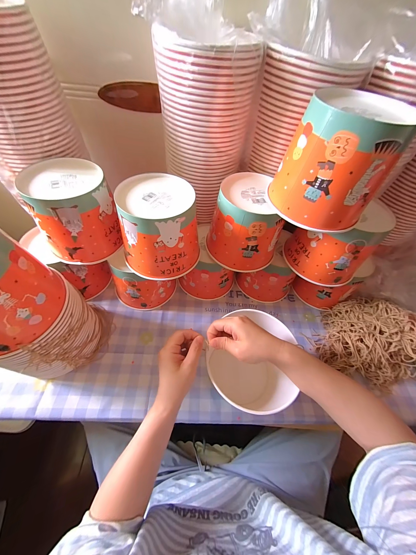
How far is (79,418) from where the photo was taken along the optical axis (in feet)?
1.21

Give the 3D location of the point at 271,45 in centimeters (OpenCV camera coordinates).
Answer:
(9.4, -34.9, 30.7)

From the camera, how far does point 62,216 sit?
327 millimetres

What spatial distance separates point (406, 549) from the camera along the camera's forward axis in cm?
19.1

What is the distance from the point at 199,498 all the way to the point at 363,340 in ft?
1.54

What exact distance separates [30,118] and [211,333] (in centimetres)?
45.4

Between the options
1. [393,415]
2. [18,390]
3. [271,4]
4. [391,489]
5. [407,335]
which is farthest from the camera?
[407,335]

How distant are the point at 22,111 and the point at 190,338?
0.45 metres

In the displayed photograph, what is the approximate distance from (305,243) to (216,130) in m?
0.27

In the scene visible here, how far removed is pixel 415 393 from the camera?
1.532ft

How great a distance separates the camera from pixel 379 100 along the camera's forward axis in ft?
0.91

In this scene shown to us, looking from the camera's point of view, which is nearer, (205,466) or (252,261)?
(252,261)

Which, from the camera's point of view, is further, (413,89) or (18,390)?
(18,390)

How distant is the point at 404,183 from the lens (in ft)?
1.41

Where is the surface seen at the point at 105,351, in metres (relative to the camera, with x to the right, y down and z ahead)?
(-0.230, 0.166, 0.442)

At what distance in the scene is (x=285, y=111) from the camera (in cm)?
33.5

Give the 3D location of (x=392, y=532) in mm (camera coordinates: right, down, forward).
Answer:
(195, 269, 208)

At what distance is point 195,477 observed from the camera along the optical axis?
1.361ft

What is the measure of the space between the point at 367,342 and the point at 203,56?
0.60 meters

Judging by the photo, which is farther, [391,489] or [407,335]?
[407,335]

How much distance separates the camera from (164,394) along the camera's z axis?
280mm

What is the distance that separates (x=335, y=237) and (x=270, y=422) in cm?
37.5

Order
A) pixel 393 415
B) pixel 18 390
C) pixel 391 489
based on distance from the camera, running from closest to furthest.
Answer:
pixel 391 489 < pixel 393 415 < pixel 18 390
